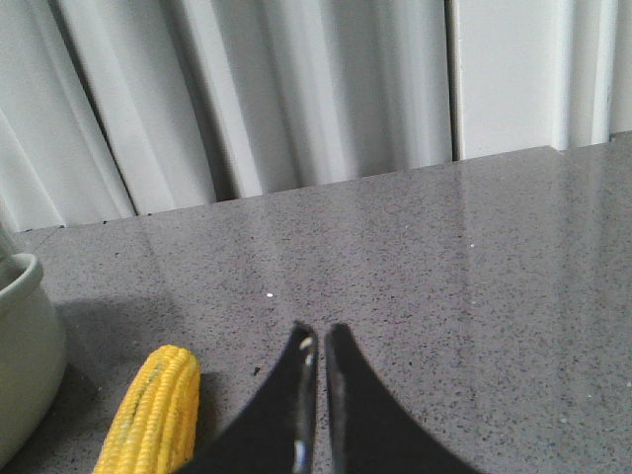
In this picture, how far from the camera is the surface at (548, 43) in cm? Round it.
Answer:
Roughly 60 cm
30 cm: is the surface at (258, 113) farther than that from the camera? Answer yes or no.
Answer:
Yes
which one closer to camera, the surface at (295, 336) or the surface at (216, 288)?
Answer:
The surface at (295, 336)
